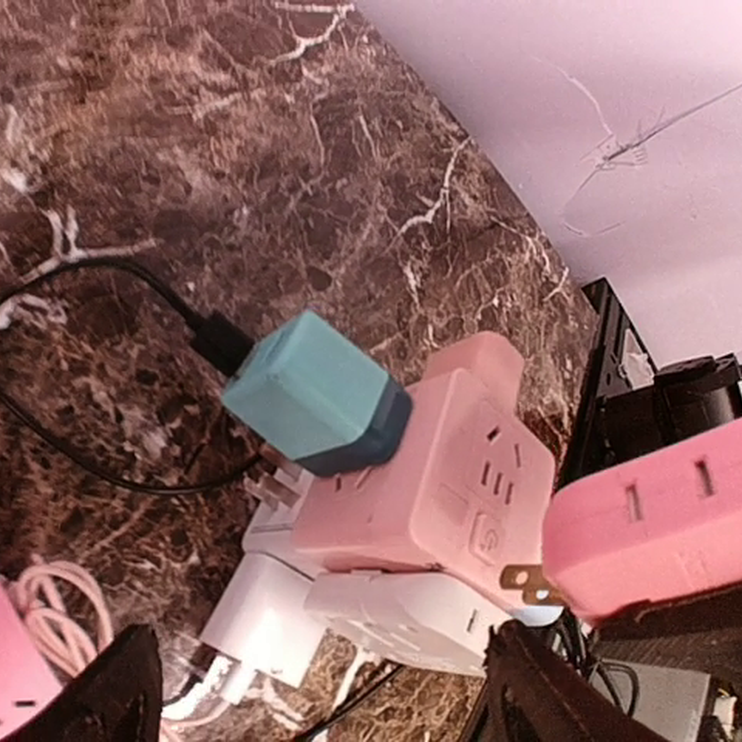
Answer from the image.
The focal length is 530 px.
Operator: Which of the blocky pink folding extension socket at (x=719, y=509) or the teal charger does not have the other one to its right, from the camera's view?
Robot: the blocky pink folding extension socket
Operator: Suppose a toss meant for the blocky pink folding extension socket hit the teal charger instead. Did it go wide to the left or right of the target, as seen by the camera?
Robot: left
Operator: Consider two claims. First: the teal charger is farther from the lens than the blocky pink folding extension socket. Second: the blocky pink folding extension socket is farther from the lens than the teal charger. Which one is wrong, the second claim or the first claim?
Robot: the second claim
